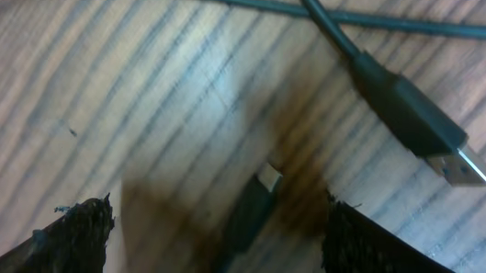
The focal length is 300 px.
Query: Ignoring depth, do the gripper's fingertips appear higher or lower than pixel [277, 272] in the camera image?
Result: higher
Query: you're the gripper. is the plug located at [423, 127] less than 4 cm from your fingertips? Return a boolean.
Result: false
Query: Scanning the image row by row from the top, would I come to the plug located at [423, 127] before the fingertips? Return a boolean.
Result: true
